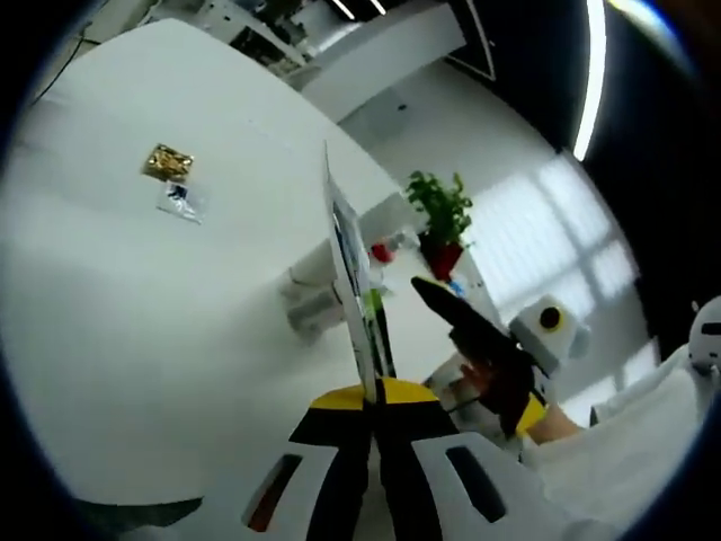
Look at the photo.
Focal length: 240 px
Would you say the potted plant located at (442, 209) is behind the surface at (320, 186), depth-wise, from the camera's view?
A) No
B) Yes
B)

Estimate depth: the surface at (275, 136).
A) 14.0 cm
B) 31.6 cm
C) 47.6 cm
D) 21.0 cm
C)

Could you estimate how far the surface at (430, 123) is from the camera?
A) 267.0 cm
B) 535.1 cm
A)

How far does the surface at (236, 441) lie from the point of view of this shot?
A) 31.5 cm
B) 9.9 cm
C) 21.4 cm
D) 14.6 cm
D)

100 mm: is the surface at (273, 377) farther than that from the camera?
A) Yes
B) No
A)

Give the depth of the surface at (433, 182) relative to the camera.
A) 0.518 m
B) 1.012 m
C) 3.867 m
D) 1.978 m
B)

